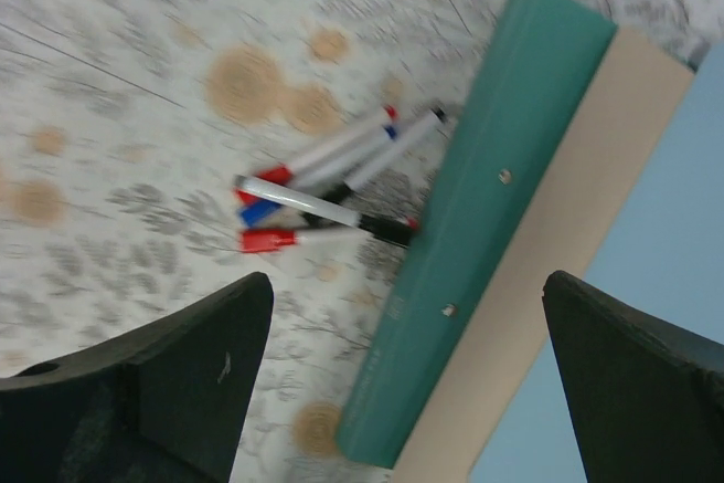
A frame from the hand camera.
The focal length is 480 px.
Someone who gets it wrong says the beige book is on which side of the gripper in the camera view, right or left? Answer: left
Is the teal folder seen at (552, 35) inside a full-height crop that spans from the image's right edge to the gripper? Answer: yes
